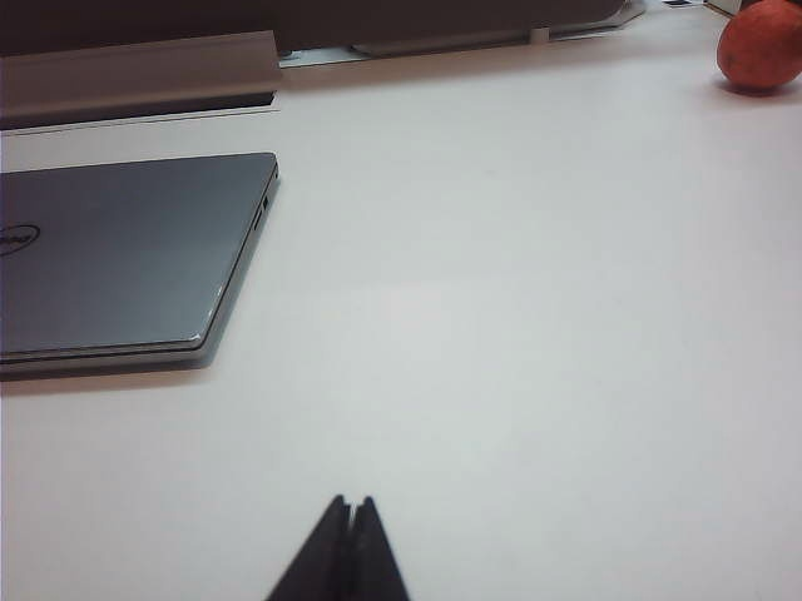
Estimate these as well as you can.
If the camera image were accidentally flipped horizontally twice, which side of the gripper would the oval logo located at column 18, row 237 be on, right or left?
left
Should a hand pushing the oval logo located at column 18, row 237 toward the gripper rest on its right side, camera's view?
no
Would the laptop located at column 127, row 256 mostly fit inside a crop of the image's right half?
no
